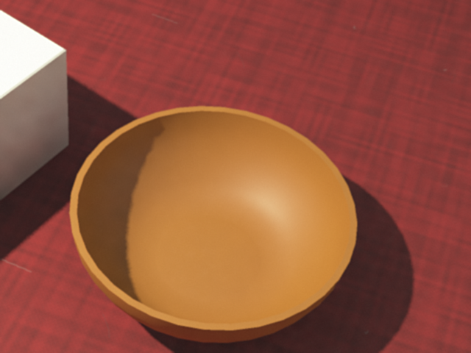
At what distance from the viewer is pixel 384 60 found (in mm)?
596

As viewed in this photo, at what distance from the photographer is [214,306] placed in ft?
1.543

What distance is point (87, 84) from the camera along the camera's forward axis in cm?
56.0

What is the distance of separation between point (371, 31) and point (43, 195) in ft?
0.723

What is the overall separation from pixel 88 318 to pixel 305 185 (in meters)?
0.119

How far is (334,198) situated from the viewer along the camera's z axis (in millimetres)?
483

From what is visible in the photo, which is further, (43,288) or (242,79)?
(242,79)

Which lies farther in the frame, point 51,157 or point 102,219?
point 51,157

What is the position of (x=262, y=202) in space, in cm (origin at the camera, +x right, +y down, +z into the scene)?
(1.3, 1.3, 50.7)

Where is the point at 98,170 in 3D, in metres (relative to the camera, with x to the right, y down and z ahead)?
(-0.062, -0.003, 0.480)

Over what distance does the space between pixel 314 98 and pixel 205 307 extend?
153mm

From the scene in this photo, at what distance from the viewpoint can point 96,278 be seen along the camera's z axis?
433 mm

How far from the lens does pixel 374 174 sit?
53.8cm

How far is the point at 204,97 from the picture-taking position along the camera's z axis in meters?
0.562

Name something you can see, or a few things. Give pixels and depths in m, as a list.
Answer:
- bowl (212, 223): 0.501 m

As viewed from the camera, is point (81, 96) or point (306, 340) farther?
point (81, 96)

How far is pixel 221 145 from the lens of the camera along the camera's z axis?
1.673ft

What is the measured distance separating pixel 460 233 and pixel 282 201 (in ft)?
0.296
